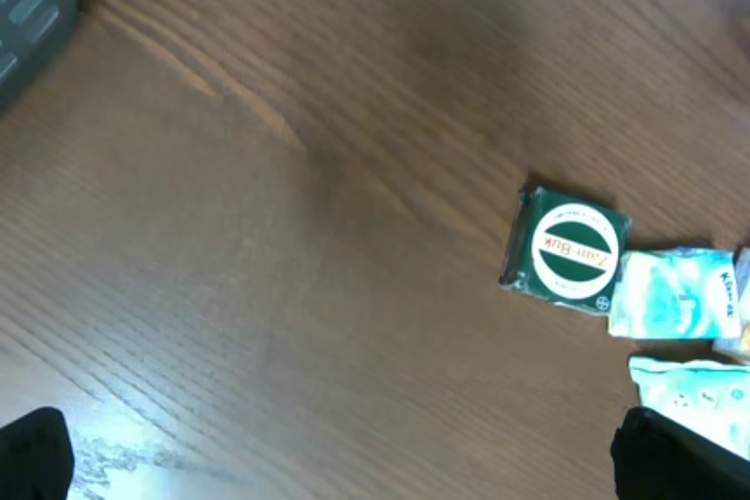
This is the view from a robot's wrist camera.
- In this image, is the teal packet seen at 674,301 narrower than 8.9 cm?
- yes
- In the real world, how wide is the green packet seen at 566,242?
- The true width of the green packet seen at 566,242 is 6.4 cm.
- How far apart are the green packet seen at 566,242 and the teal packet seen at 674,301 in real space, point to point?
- As the crow flies, the green packet seen at 566,242 to the teal packet seen at 674,301 is 7.4 cm.
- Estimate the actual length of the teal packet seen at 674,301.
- The longest measurement of the teal packet seen at 674,301 is around 7.7 cm.
